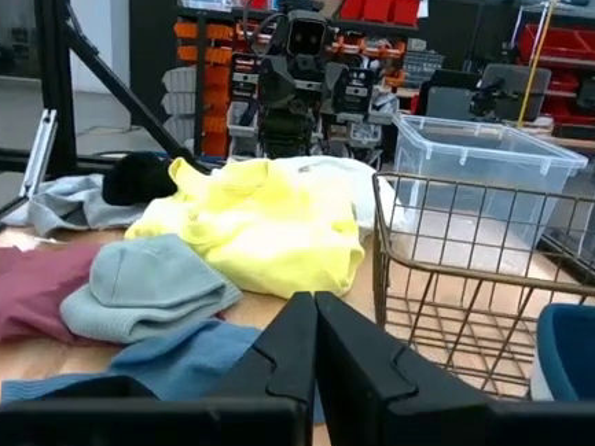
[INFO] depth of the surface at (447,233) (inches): 21
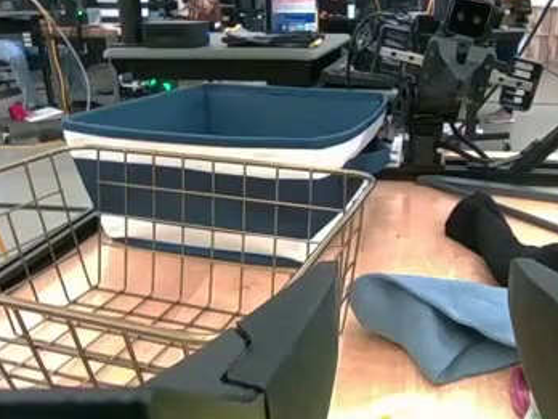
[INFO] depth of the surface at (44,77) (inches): 189
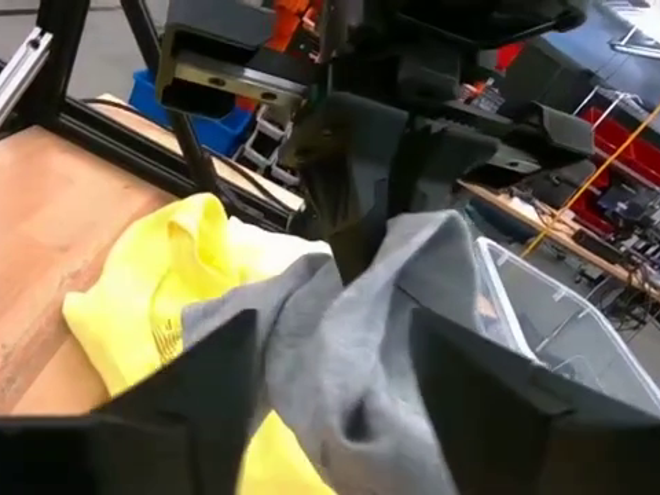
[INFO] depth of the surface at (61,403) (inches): 11
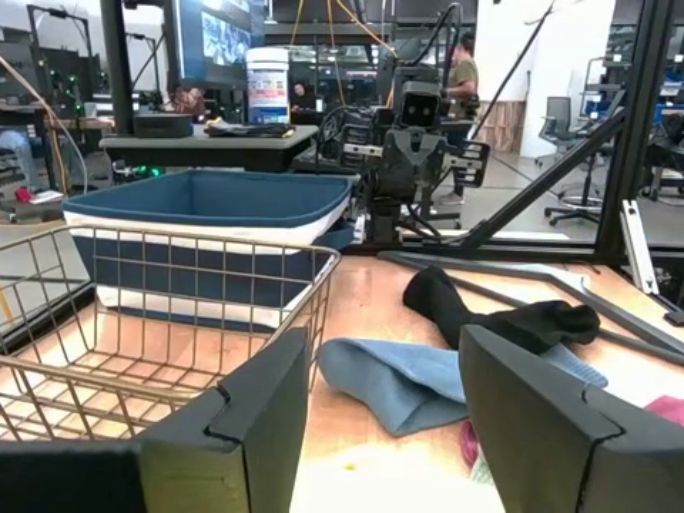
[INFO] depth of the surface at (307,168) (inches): 44
